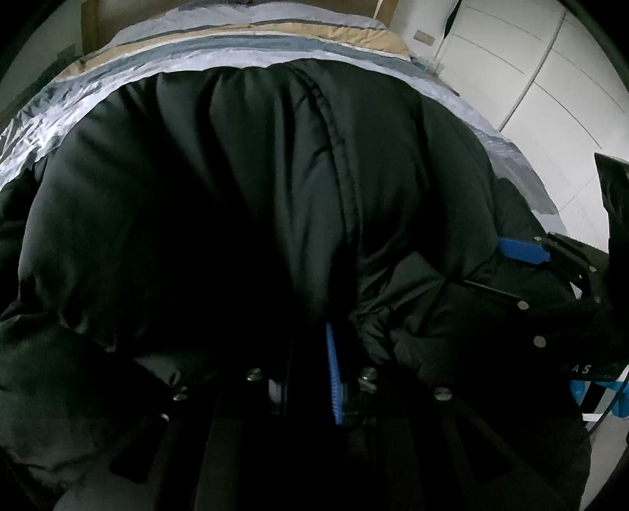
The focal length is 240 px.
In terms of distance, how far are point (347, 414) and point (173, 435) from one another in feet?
0.164

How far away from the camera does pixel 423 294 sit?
109 mm

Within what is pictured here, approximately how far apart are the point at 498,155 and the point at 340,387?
54.0cm

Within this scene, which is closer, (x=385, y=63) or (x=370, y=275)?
(x=370, y=275)

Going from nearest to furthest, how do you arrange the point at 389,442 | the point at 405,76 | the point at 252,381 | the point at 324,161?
the point at 389,442 → the point at 252,381 → the point at 324,161 → the point at 405,76

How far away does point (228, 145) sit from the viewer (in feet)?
0.325

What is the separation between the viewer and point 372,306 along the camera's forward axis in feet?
0.360

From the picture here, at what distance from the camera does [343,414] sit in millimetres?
62

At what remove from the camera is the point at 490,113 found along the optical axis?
0.919m

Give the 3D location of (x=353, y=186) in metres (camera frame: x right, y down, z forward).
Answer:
(0.018, -0.034, 0.101)

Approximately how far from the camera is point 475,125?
1.394ft

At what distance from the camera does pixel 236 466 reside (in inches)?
1.48

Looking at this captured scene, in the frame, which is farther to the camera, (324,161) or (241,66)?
(241,66)

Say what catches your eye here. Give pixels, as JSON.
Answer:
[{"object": "large black puffer jacket", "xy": [220, 196]}]

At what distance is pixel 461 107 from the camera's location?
48.6cm

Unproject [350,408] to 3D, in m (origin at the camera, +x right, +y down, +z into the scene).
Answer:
(0.011, 0.043, 0.063)

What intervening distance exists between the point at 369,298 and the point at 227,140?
0.101 m

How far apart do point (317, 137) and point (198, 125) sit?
5.8 centimetres
